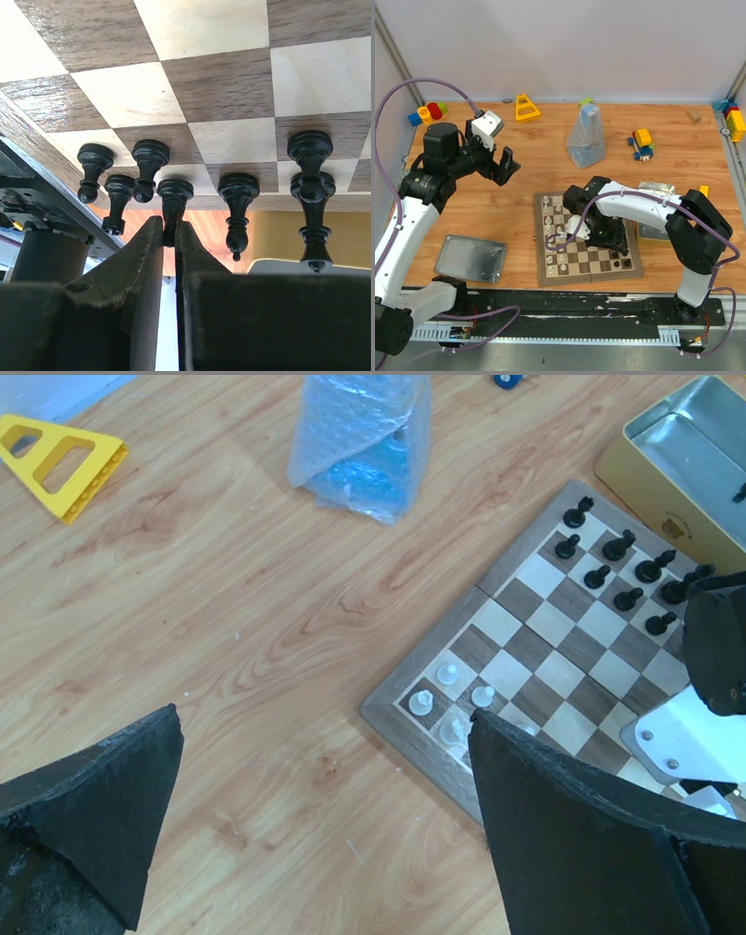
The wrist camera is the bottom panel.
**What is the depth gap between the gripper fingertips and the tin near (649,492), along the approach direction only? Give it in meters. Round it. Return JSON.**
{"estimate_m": 0.30}

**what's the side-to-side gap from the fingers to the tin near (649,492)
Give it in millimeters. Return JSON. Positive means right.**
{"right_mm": 276}

